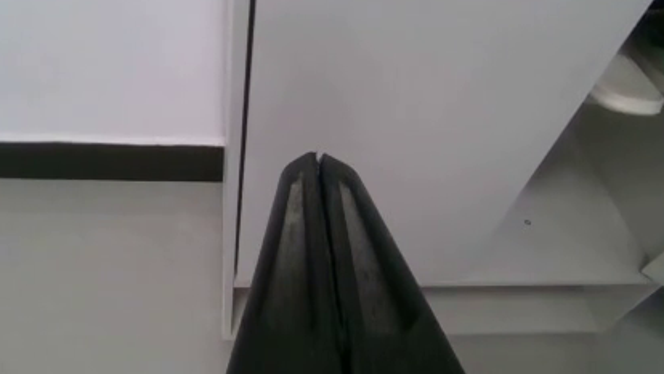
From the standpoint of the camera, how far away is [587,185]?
73.7cm

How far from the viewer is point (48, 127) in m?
0.677

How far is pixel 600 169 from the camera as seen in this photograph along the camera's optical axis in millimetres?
763

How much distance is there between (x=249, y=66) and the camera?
343 mm

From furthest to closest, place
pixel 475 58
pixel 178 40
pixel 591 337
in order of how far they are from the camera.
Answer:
pixel 591 337 > pixel 178 40 > pixel 475 58

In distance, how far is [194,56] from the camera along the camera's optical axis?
64.2 centimetres

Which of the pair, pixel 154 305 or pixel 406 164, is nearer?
pixel 406 164

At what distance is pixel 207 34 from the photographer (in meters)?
0.621

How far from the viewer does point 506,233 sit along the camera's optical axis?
66.5cm

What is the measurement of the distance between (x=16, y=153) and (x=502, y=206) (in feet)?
2.086

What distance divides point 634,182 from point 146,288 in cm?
65.4

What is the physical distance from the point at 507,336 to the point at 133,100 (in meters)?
0.612

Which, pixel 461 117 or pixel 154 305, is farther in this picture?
pixel 154 305

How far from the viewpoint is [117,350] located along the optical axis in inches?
23.97

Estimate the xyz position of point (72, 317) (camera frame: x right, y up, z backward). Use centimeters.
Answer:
(-33.2, -16.6, -62.2)

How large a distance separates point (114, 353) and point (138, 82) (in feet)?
1.140

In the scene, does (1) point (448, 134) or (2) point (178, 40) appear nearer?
(1) point (448, 134)

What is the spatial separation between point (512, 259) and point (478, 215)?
0.168 m

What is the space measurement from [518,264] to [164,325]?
44.7 cm

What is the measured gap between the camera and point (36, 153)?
690 mm

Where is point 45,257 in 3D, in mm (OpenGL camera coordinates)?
(-391, -96, -659)

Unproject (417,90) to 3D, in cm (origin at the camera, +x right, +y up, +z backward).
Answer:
(5.9, 6.9, -38.2)

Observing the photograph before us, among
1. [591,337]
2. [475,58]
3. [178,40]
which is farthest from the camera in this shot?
[591,337]
